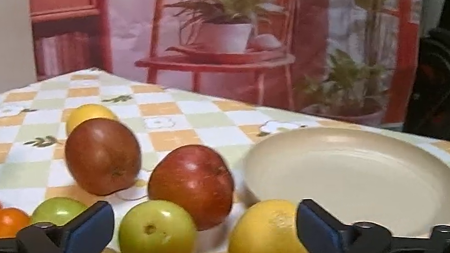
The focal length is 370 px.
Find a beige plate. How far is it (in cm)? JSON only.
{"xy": [364, 176], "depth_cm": 32.0}
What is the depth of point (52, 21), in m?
0.872
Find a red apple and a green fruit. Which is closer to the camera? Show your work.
Red apple: at (192, 176), depth ~ 23.8 cm
Green fruit: at (157, 231), depth ~ 19.8 cm
Depths: 19.8 < 23.8
Closer to the camera: green fruit
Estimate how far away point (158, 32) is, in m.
0.954
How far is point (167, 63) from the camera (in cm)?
99.1
